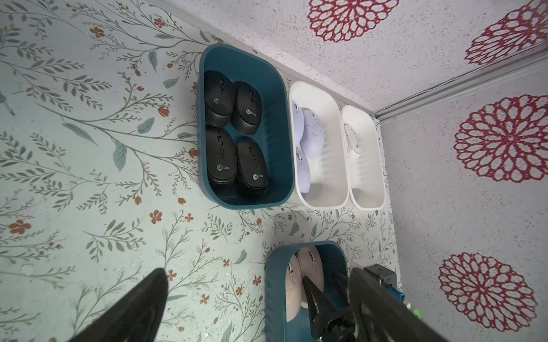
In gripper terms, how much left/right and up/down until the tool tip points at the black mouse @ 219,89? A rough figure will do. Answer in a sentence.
7 centimeters to the left and 5 centimeters up should do it.
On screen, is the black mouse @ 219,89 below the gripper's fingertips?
No.
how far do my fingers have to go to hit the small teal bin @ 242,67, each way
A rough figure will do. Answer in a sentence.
Travel 3 centimeters to the left, 9 centimeters up and 33 centimeters forward.
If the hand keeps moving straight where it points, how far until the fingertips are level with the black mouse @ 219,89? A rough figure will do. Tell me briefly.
29 centimeters.
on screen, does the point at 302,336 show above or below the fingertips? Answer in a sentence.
In the image, the point at 302,336 is below the fingertips.
